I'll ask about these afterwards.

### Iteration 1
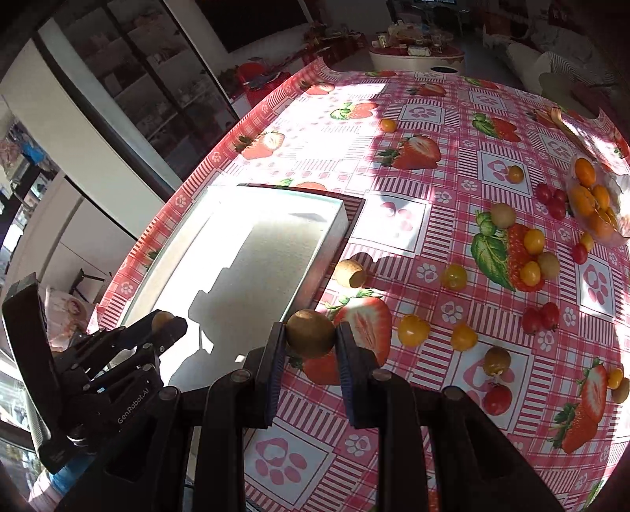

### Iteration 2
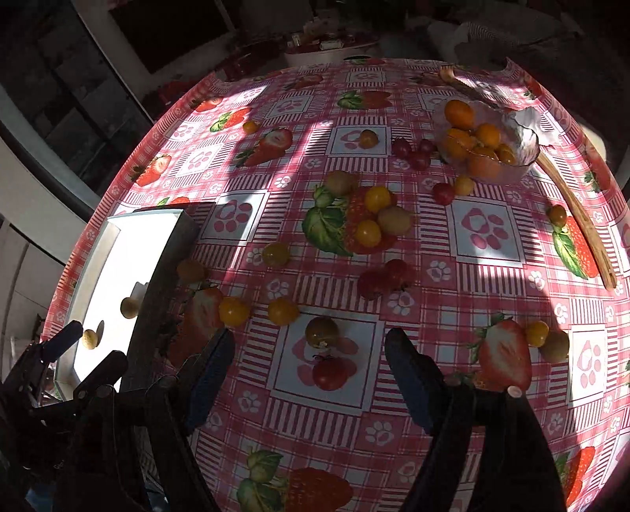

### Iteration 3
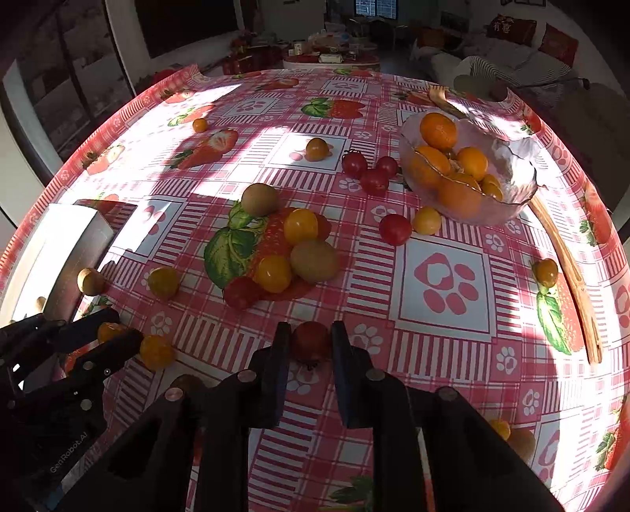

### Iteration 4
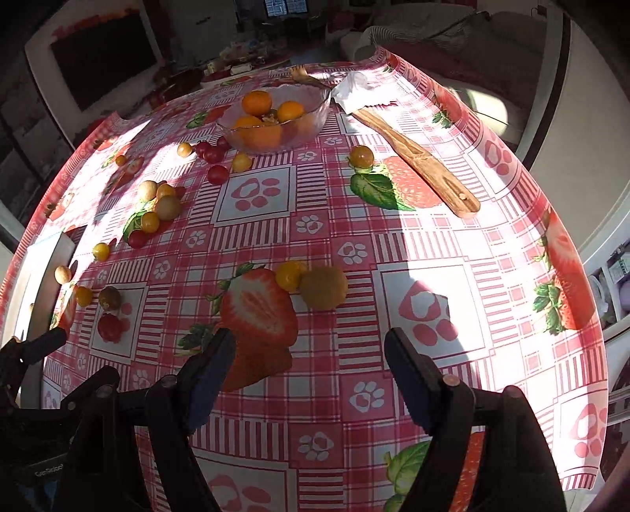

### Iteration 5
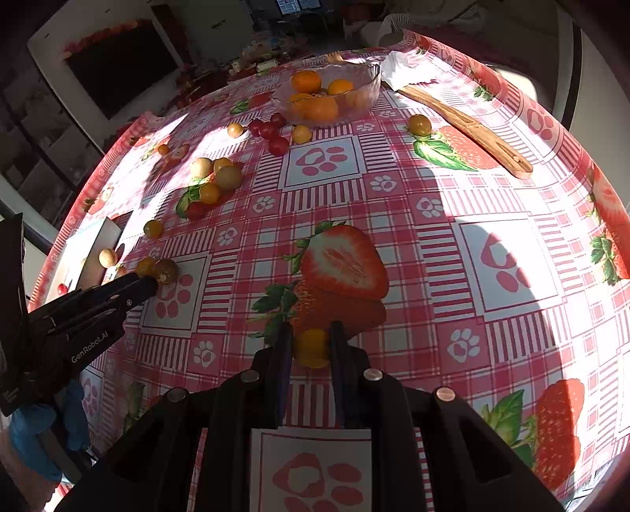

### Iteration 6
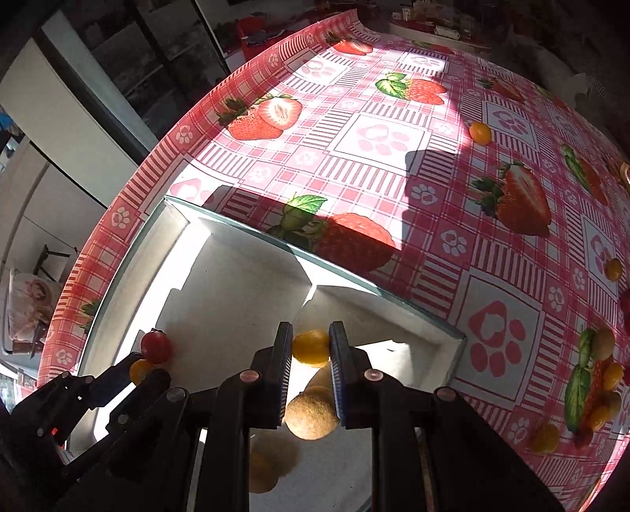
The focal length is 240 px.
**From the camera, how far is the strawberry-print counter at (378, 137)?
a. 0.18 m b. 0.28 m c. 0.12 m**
a

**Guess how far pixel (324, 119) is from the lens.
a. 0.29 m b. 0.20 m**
b

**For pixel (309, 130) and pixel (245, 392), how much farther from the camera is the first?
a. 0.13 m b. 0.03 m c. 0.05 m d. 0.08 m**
a

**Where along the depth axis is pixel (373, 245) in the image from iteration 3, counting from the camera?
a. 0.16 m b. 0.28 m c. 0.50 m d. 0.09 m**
a

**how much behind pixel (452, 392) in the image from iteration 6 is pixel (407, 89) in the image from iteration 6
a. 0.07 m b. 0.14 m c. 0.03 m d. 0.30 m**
b

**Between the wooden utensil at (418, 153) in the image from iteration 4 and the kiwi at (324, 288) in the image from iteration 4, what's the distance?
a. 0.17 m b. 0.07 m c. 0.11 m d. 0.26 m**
a

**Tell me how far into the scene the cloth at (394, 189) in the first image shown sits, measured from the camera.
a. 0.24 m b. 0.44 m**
a

